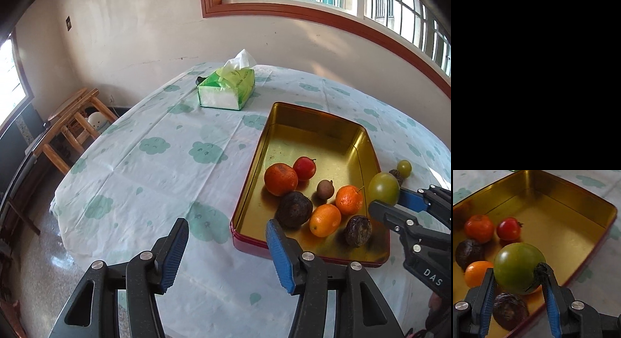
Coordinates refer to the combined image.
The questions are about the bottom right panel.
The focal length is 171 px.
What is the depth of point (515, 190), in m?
0.300
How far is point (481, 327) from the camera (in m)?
0.068
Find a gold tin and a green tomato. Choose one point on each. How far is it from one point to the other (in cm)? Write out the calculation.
Gold tin: pixel (576, 232), depth ≈ 24.4 cm
Green tomato: pixel (519, 267), depth ≈ 10.3 cm
Difference in the image plane ≈ 8.7 cm
Depth difference = 24.4 − 10.3 = 14.1 cm
Straight-line distance = √(difference in the image plane² + depth difference²) = √(8.7² + 14.1²) = 16.6 cm
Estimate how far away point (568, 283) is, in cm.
14.5
